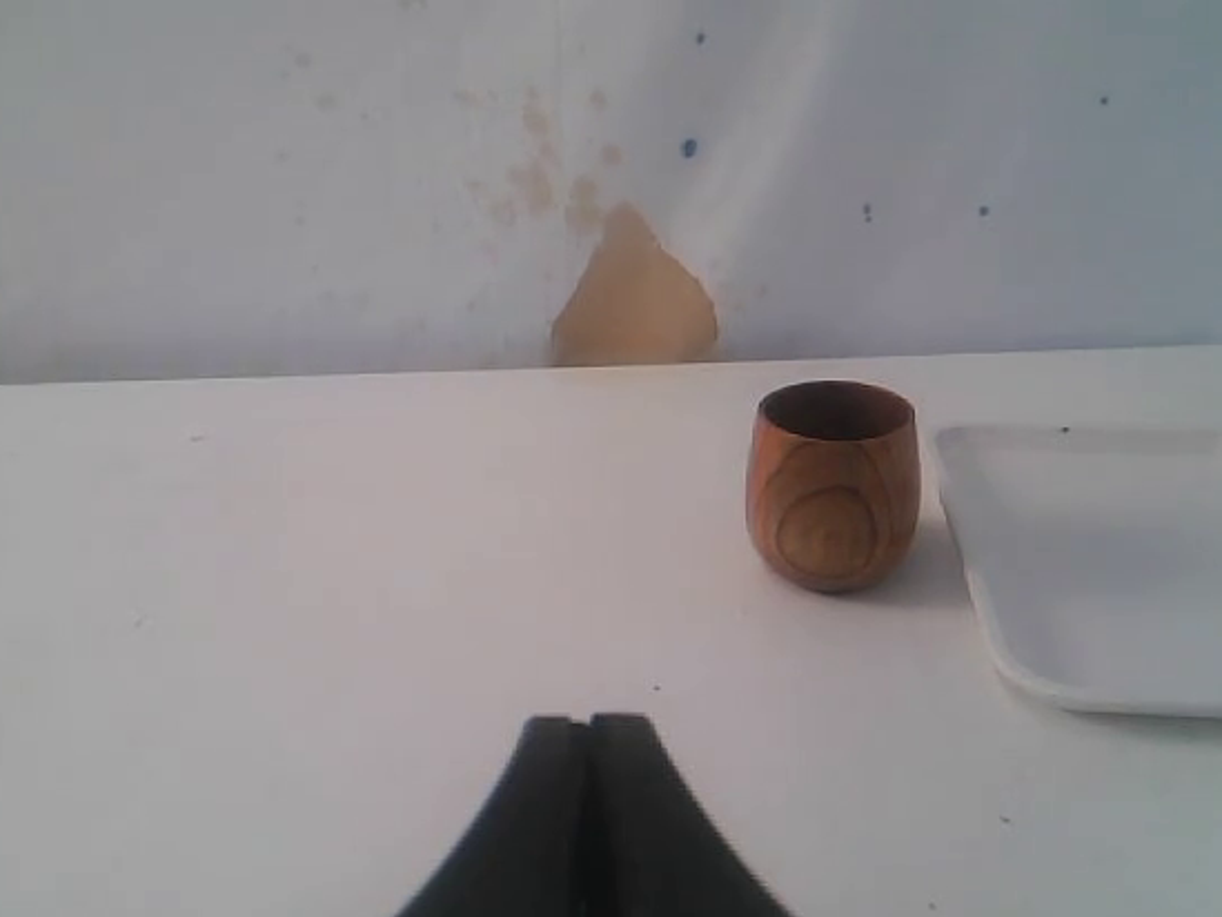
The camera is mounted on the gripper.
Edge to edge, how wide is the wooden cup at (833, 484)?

Approx. 7.3 cm

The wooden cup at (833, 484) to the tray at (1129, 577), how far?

Approx. 14.1 cm

